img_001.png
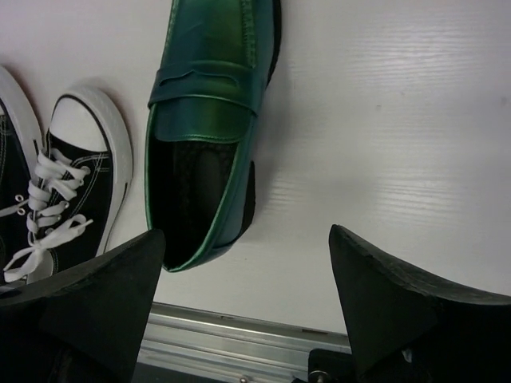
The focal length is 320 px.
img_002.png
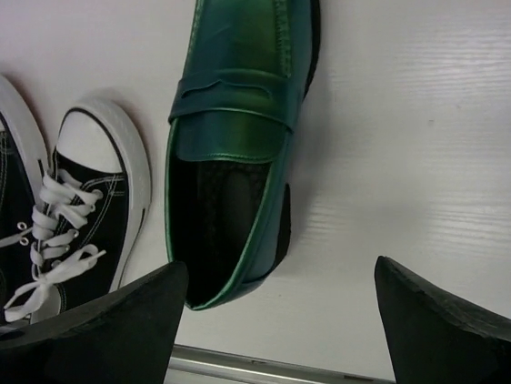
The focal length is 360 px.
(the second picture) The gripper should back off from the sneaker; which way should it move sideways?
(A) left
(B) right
(B)
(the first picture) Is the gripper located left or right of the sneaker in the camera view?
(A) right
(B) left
(A)
